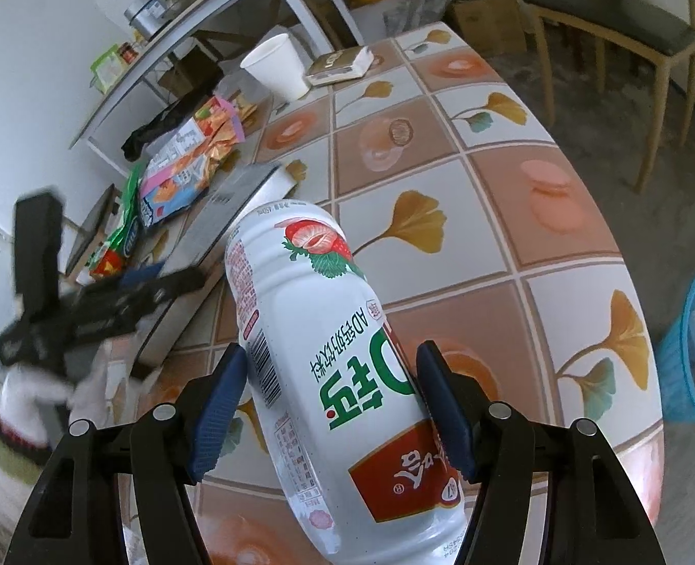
Q: Tell me which of the white strawberry-drink bottle at (326, 345) and the box at (229, 201) sits nearer to the lens.
A: the white strawberry-drink bottle
Q: Which of these two is further from the camera: the spot at (195, 469), the tiled table at (480, 191)?
A: the tiled table at (480, 191)
Q: How much distance separates the camera from the spot at (356, 313)?
A: 4.1 inches
Q: distance camera the spot at (245, 494)
A: 5.4 inches
Q: What's the distance to the spot at (374, 88) from the camera position?
A: 11.1 inches
